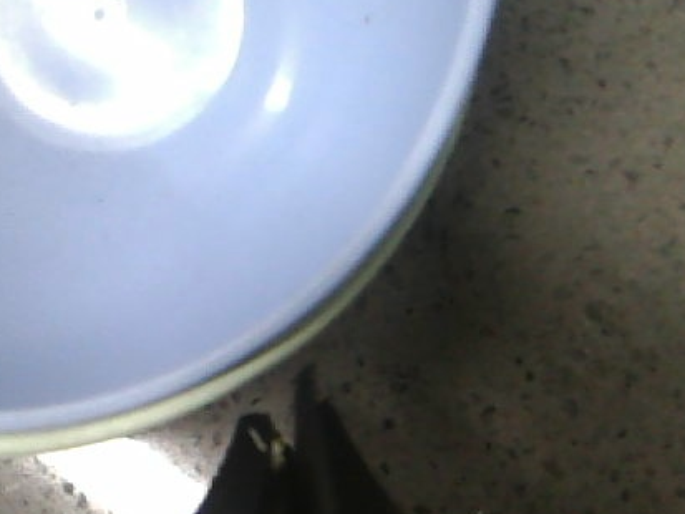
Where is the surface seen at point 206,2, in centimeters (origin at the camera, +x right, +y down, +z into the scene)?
(-2.8, -5.3, 16.8)

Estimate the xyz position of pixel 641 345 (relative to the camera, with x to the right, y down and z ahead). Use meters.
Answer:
(0.057, 0.017, 0.162)

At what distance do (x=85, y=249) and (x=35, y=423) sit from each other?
50 mm

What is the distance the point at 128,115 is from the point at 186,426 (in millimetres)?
64

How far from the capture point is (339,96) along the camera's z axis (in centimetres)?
13.9

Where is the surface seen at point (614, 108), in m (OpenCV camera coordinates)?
(0.055, -0.030, 0.173)

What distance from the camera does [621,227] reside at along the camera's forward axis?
167 millimetres

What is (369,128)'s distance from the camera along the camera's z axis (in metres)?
0.124

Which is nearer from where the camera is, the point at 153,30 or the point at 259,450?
the point at 259,450

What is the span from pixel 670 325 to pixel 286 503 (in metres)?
0.100

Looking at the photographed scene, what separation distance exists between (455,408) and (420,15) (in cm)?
7.6

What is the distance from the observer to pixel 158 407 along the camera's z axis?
0.101 m

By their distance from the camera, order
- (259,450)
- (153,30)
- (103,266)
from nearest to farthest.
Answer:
(259,450) → (103,266) → (153,30)

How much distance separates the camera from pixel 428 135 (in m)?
0.101

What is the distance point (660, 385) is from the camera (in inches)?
6.31

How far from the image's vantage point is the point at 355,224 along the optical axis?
0.341 ft

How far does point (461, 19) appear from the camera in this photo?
4.03 inches

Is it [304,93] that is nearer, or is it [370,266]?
[370,266]

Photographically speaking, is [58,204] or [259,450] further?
[58,204]

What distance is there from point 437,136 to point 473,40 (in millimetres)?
12

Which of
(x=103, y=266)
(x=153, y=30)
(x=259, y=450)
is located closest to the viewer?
(x=259, y=450)

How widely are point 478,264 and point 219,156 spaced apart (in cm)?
5.6

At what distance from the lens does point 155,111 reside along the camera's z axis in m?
0.165
